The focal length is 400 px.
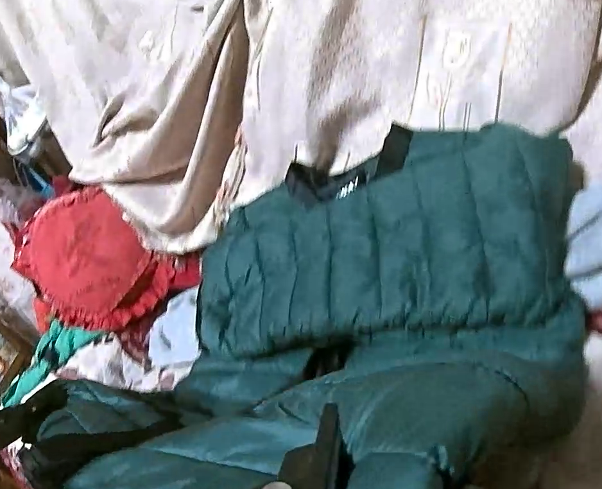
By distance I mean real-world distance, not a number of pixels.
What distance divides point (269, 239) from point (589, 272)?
0.34m

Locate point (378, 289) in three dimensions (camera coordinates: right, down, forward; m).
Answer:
(0.068, 0.039, 0.335)

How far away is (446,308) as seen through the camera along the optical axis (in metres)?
0.29

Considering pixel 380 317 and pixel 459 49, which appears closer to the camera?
pixel 380 317

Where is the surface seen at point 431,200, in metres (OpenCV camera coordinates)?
(0.117, -0.042, 0.343)

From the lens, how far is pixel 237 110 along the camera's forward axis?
611 millimetres

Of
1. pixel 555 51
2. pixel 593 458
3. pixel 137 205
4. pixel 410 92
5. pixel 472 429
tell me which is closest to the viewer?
pixel 472 429

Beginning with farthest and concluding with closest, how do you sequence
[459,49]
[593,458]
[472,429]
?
1. [459,49]
2. [593,458]
3. [472,429]

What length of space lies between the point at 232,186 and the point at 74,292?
1.432 feet

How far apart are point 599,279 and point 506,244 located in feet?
0.31

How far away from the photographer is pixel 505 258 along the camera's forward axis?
278mm

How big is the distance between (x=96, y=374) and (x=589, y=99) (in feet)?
2.88

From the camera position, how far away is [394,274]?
0.33 m

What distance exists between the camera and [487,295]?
0.28 metres

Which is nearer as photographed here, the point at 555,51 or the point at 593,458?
the point at 593,458

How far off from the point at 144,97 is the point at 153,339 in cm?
45.0

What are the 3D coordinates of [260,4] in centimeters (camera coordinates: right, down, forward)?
(-7.6, -36.9, 52.2)

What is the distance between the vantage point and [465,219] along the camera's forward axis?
31.2 centimetres

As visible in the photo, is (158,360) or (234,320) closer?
(234,320)

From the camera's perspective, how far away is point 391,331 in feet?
1.07

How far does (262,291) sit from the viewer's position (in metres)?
0.43

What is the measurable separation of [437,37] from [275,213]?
0.30 meters

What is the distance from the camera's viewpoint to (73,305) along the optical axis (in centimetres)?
74.3
